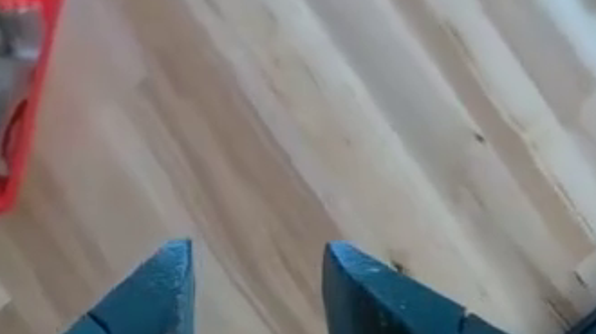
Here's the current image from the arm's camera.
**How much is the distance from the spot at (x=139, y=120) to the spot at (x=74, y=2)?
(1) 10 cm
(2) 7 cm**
2

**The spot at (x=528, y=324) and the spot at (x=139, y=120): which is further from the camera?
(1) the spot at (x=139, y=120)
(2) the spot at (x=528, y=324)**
2

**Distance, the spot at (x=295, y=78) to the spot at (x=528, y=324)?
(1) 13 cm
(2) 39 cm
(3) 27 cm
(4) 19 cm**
4

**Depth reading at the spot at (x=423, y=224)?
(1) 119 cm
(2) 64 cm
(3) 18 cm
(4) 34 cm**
4

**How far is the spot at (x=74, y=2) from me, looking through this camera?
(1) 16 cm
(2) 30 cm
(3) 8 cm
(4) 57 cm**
2

